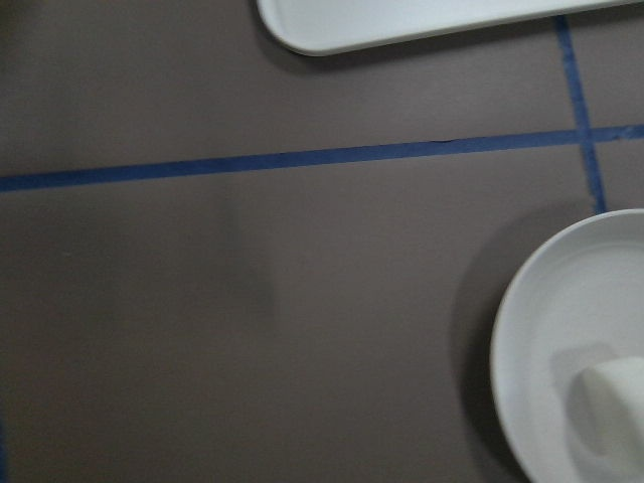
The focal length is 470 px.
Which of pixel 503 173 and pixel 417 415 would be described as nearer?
pixel 417 415

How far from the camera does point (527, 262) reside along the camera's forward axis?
10.90 inches

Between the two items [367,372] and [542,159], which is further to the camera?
[542,159]

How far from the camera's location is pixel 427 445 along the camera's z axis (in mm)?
272

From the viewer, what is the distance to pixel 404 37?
0.968 ft

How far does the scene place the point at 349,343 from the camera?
27.6cm

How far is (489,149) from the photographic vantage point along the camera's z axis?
295mm

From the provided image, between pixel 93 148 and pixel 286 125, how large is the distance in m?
0.116

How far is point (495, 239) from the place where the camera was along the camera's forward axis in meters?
0.289

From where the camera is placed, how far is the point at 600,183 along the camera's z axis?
298mm

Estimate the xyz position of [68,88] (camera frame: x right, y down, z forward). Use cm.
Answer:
(-15.3, -9.4, 28.1)

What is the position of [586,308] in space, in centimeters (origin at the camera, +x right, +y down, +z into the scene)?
(16.1, 3.9, 28.6)

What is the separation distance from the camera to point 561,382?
279 mm

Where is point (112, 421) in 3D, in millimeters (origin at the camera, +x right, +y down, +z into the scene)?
(-118, 100, 263)

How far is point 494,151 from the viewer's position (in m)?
0.295

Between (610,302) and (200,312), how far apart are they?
24.8 cm

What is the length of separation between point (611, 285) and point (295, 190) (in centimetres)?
20.3

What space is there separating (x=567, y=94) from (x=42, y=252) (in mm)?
338

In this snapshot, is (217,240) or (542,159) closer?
(217,240)

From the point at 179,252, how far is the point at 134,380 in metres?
0.077

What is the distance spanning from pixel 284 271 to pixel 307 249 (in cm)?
1.9
